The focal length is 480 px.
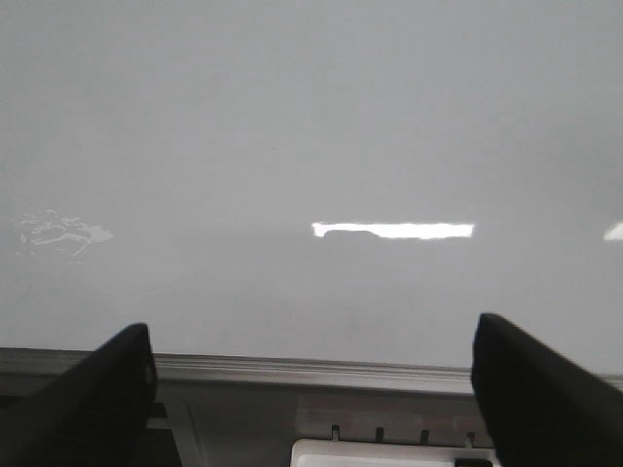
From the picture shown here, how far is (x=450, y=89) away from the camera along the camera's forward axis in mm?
324

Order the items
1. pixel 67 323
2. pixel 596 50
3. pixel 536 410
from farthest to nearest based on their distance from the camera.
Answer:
pixel 67 323, pixel 596 50, pixel 536 410

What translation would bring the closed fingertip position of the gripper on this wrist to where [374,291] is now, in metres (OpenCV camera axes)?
(0.040, 0.016, 0.217)

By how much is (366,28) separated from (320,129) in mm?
75

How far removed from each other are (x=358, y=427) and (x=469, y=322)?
165 mm

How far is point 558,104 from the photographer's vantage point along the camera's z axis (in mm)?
318

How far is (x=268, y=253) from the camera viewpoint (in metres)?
0.34

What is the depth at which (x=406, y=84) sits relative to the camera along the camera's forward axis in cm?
32.7

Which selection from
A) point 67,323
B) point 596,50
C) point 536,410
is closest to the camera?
point 536,410

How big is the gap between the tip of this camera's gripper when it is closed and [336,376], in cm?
23.0

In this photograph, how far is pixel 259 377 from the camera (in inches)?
13.23

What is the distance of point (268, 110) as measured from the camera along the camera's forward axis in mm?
337

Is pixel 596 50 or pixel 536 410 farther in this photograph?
pixel 596 50

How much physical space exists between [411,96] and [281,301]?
16.8cm

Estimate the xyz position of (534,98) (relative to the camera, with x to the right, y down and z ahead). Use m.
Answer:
(0.146, -0.083, 0.319)

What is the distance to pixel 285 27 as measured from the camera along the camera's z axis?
0.33 m

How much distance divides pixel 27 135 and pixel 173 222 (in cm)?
12.7

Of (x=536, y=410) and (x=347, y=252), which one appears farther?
(x=347, y=252)

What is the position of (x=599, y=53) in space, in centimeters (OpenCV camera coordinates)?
(18.5, -11.1, 31.4)

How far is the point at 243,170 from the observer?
34.0cm

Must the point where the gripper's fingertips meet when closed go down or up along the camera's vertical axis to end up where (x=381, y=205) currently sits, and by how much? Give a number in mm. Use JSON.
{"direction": "up", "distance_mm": 44}

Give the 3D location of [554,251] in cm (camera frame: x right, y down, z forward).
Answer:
(16.0, 1.9, 32.3)

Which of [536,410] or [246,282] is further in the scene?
[246,282]

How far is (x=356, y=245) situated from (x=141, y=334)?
239 mm

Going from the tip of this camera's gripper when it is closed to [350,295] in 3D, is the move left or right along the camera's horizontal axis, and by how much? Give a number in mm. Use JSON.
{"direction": "right", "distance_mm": 24}

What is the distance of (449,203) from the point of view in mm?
328

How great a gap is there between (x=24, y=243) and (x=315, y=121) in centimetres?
23.4
